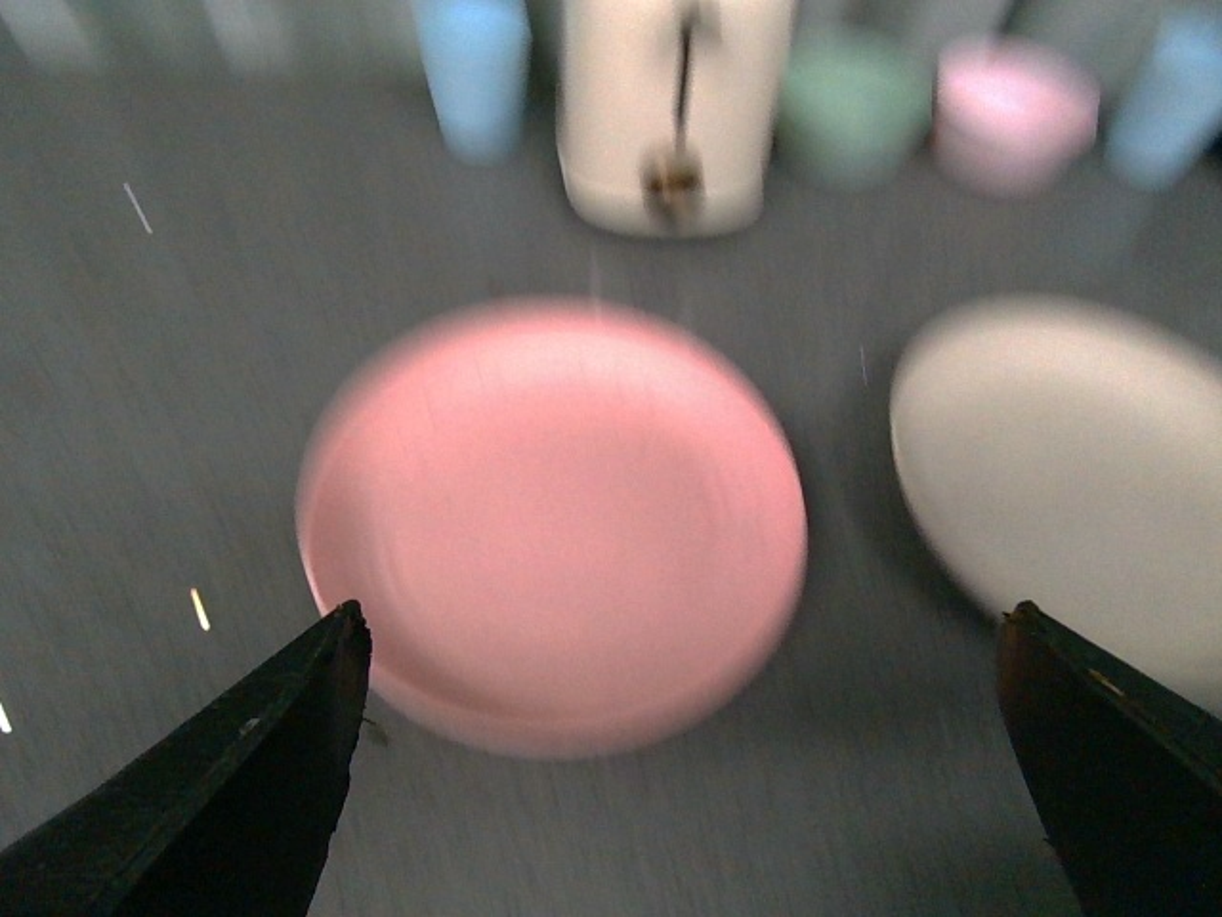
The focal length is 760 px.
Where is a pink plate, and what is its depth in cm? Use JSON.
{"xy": [548, 491], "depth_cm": 38.9}
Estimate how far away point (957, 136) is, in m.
0.572
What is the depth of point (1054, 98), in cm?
60.9
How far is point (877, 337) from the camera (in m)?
0.476
